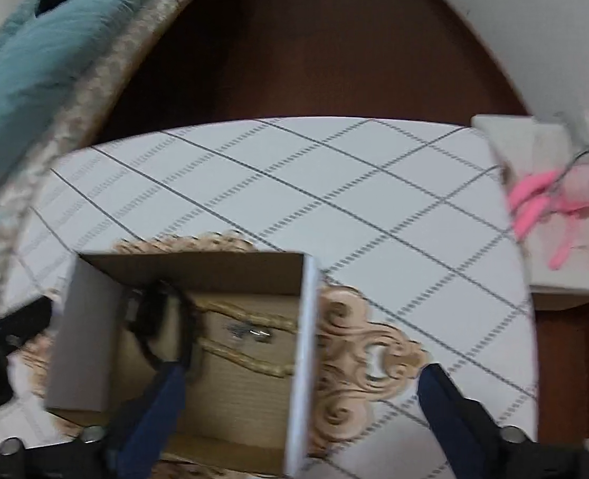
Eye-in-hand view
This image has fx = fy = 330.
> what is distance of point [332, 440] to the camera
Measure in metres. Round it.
about 0.19 m
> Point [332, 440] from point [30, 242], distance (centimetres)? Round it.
about 40 cm
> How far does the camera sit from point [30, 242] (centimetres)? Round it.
about 31 cm
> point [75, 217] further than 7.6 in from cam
yes
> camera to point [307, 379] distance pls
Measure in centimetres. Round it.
about 15 cm
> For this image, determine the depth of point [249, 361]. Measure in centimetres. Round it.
about 21 cm
